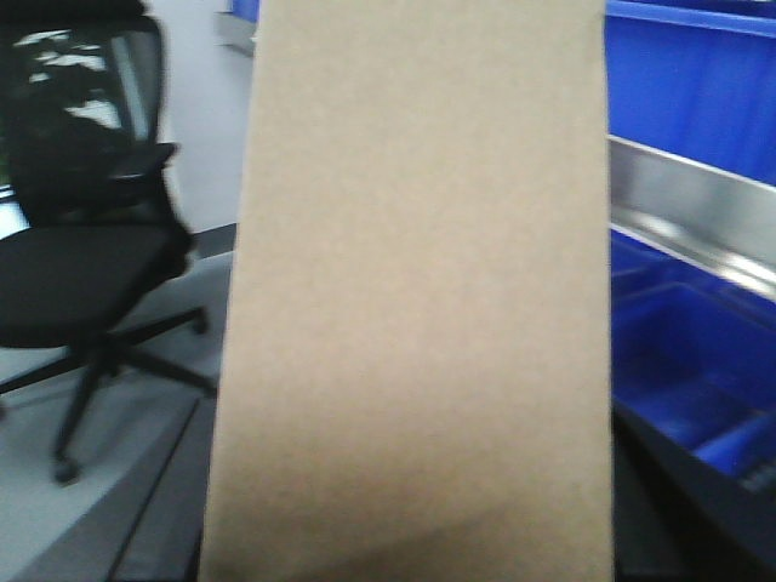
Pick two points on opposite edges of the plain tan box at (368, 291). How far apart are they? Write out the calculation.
Physical size ~ 5.0 cm
Endpoints: (230, 291), (609, 291)
Apparent size = 609 - 230 = 379 px
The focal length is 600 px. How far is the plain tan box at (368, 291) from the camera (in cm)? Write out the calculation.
Depth = focal length * physical size / apparent size = 600 * 5.0 / 379 = 7.9 cm
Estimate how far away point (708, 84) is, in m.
0.618
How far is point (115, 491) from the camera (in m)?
0.078
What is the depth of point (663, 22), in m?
0.641
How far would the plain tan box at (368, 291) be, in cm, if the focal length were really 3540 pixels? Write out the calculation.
Depth = focal length * physical size / apparent size = 3540 * 5.0 / 379 = 46.7 cm
